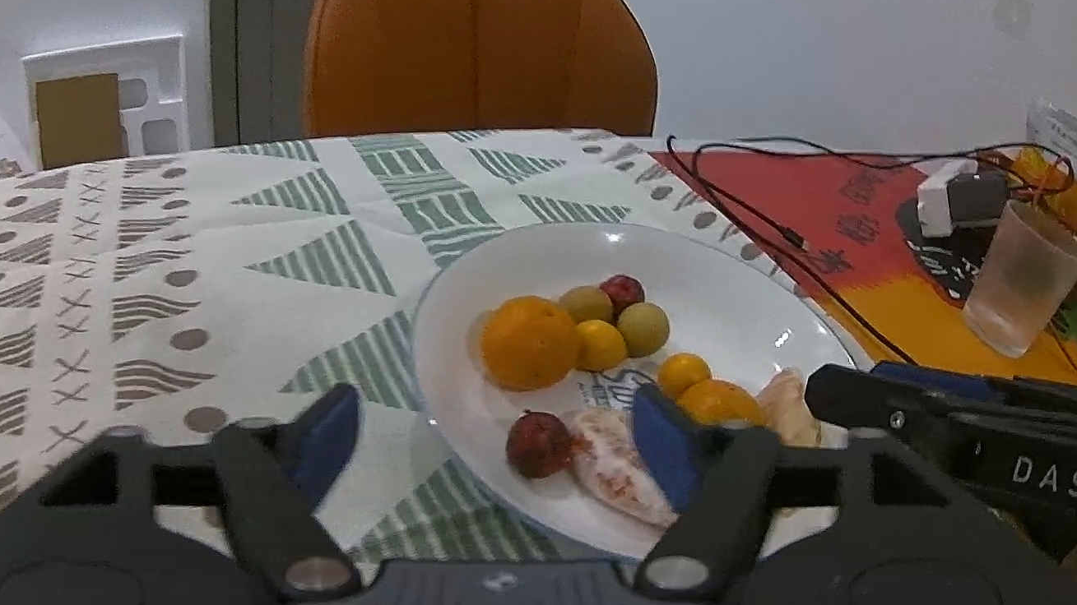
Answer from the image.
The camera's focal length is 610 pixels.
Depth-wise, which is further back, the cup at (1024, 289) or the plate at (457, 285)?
The farther one is the cup.
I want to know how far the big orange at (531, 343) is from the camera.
Roughly 10.0 in.
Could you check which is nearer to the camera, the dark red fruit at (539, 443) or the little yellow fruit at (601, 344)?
The dark red fruit sits closer.
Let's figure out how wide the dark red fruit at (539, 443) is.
Approximately 1.0 in.
